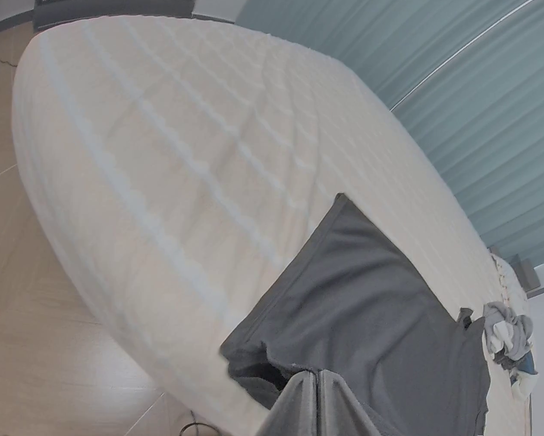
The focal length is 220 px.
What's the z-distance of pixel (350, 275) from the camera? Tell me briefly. Maybe 26 cm.
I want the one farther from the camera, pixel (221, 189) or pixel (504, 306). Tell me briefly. The more distant is pixel (504, 306).
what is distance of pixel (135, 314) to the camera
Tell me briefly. That's 16 cm.
